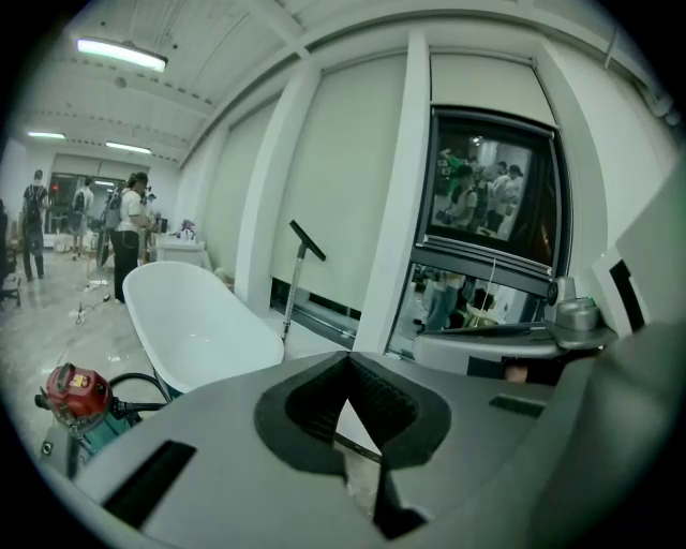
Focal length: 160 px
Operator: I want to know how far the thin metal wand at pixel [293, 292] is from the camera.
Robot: 30.7 inches.
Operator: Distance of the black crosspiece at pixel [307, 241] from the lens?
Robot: 31.1 inches.
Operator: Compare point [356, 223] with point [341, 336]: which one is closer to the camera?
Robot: Point [356, 223].
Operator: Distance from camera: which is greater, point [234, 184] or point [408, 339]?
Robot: Point [234, 184].
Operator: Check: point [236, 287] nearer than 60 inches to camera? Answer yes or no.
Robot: Yes.
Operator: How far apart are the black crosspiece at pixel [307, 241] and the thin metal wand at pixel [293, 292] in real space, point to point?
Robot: 10.3 inches.
